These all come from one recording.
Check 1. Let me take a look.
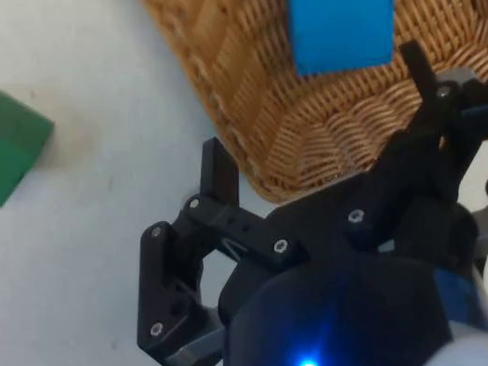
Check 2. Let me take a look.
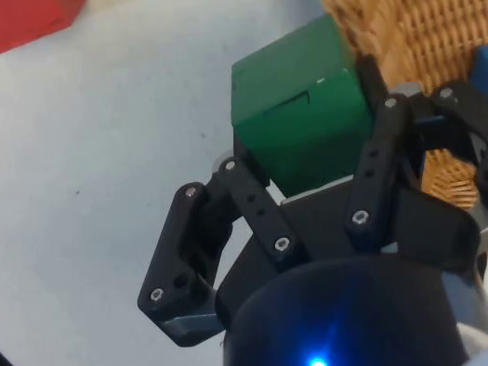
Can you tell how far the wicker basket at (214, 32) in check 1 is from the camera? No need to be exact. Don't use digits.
thirty-two centimetres

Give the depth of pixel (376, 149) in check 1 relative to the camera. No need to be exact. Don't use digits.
thirty-five centimetres

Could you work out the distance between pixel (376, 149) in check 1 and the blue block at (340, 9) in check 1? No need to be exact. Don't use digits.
ten centimetres

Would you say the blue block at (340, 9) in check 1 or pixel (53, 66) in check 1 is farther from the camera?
pixel (53, 66) in check 1

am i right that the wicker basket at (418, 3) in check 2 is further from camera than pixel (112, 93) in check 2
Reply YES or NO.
NO

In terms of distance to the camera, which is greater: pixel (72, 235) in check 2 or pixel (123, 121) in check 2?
pixel (72, 235) in check 2

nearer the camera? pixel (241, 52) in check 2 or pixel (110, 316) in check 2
pixel (241, 52) in check 2

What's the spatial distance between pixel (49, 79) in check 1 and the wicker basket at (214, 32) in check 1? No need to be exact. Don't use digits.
twelve centimetres

